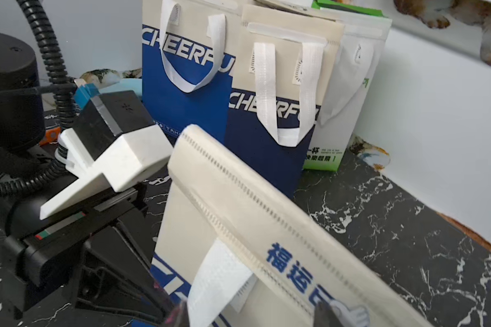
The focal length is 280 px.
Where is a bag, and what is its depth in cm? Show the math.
Location: (290, 42)
Edge pixels: (232, 86), (318, 110)
Span in pixels = sqrt((318 - 232)^2 + (110 - 86)^2) = 89 px
Actual span: about 11.0 cm
Distance from the camera = focal length * actual span / span in pixels = 280 * 11.0 / 89 = 34.6 cm
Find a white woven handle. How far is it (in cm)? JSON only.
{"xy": [215, 30], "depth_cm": 40.8}
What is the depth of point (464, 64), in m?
0.458
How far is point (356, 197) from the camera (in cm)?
51.4
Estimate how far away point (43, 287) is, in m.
0.170
